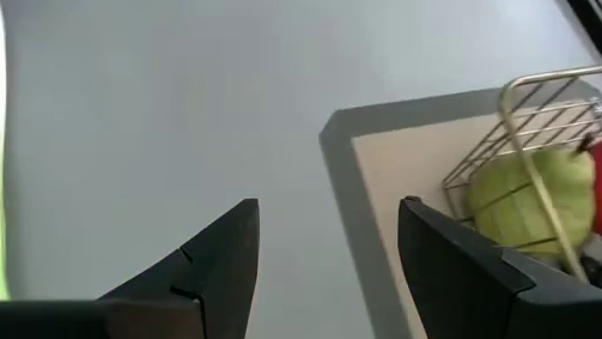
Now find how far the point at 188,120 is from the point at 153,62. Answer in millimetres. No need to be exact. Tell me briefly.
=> ~59 mm
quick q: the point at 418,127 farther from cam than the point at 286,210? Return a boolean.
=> True
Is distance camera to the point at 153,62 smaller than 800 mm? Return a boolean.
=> True
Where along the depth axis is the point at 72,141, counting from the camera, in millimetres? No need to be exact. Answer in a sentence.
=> It's 279 mm away.
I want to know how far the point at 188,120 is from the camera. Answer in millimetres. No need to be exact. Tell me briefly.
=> About 299 mm from the camera.
